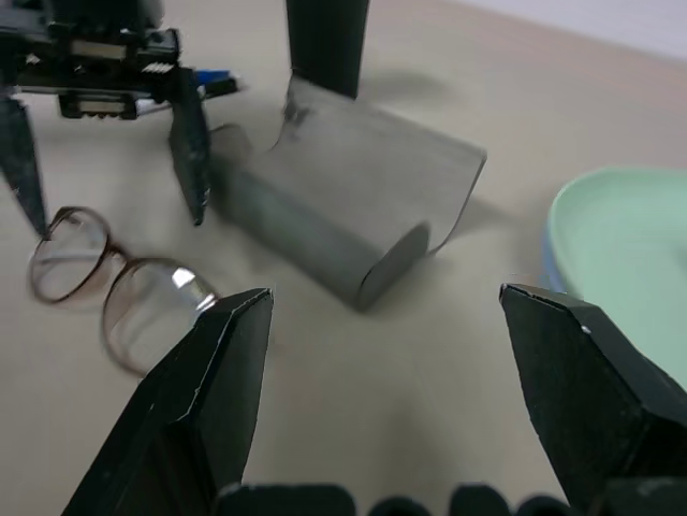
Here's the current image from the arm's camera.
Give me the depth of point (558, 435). 3.0 in.
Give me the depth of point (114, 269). 8.1 in.
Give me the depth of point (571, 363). 2.9 in.
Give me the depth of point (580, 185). 9.0 in.
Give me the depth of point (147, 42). 6.9 in.
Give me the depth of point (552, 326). 3.1 in.
